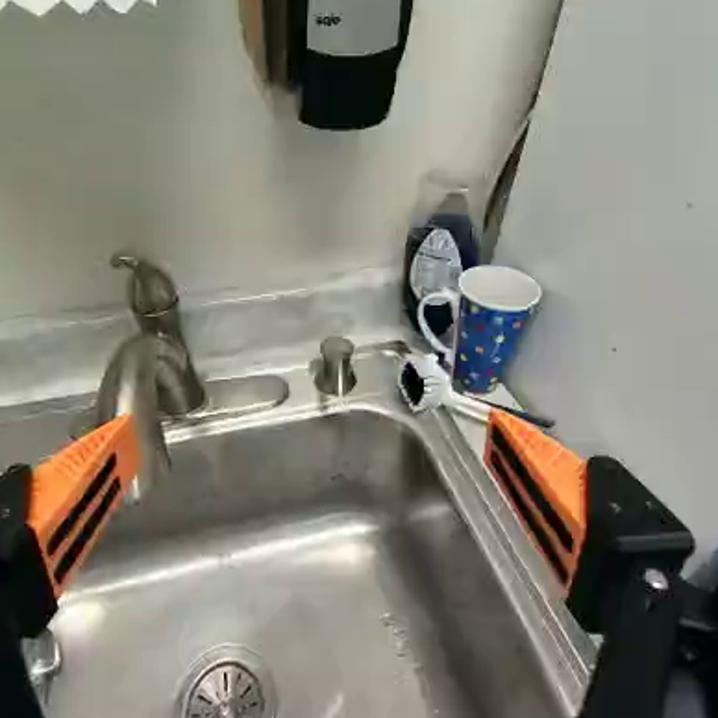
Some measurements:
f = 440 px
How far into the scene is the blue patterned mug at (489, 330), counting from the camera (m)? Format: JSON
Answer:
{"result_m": 0.486}
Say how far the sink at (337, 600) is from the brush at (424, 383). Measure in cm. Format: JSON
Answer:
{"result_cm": 30.4}
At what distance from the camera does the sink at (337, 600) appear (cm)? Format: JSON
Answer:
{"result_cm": 56.0}
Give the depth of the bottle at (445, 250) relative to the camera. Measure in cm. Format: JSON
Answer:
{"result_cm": 52.3}
